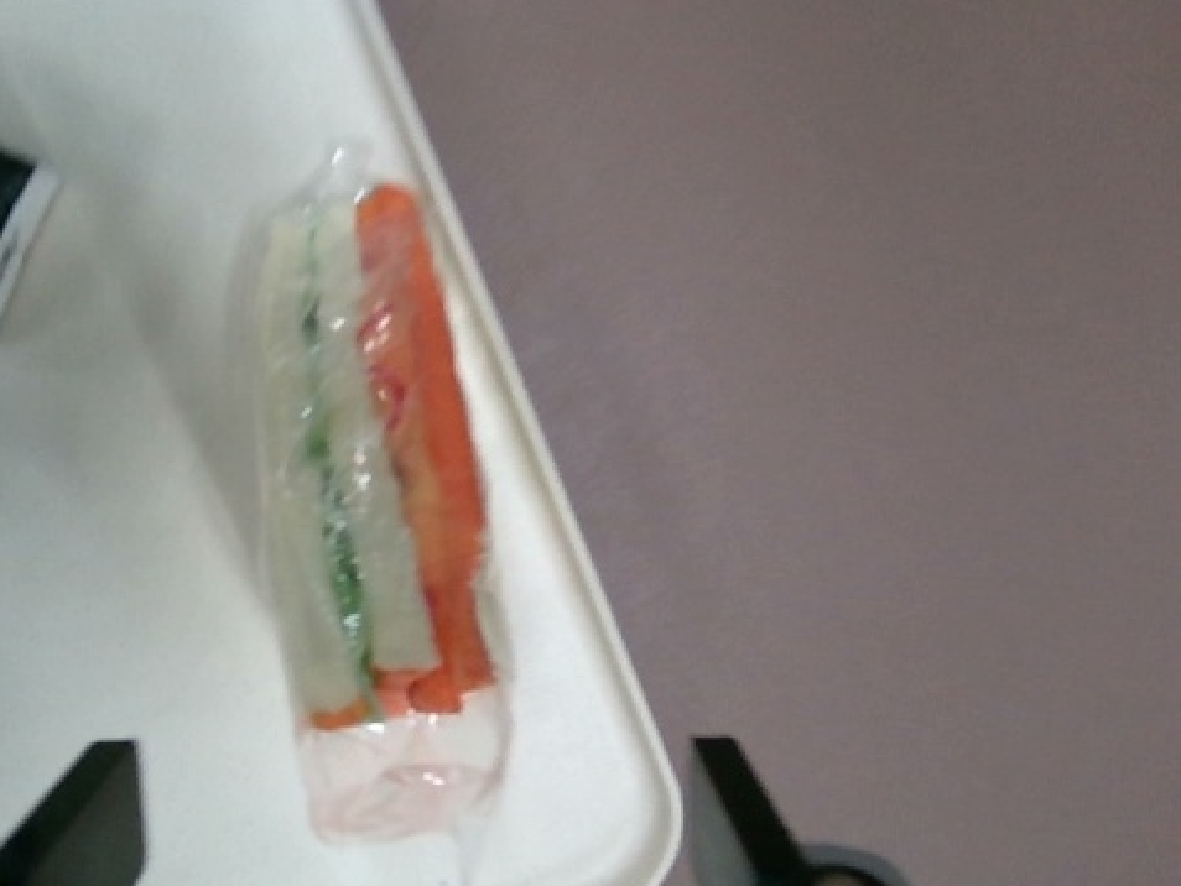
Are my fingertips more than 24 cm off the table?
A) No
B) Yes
A
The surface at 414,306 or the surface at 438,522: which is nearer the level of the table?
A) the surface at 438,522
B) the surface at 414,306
B
